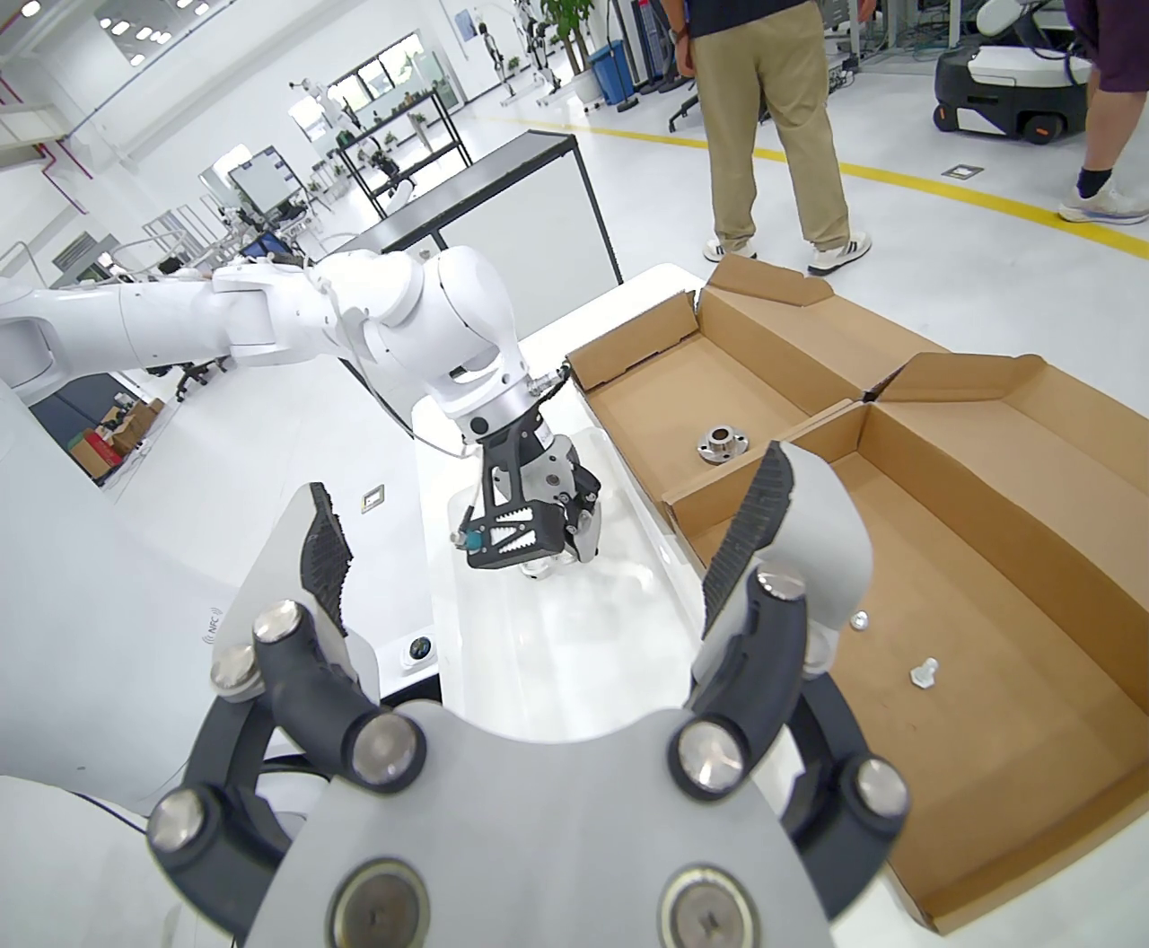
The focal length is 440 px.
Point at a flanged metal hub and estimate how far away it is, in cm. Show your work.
Location: (719, 443)
Edge pixels: (700, 455), (742, 433)
Size in the image = sqrt((742 - 700)**2 + (455 - 433)**2) = 47 px
True size ~ 5.4 cm
Distance from the camera = focal length * true size / size in the image = 440 * 5.4 / 47 = 50.6 cm
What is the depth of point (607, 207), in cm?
289.4
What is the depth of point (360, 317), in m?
0.32
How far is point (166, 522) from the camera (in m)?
2.50
